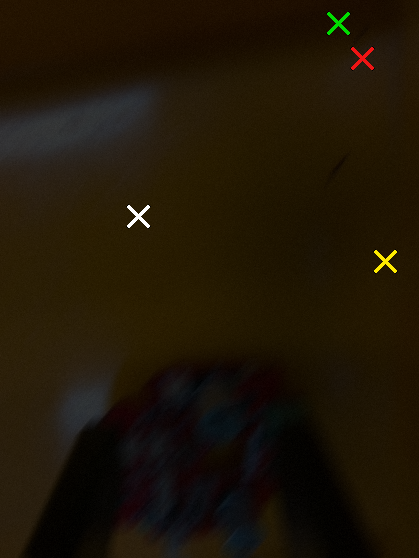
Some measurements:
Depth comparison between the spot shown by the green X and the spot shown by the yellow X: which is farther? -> The spot shown by the yellow X.
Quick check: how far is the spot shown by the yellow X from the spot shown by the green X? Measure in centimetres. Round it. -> ~8 centimetres.
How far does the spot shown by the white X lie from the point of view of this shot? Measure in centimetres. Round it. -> ~11 centimetres.
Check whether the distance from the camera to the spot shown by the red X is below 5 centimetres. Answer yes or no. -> No.
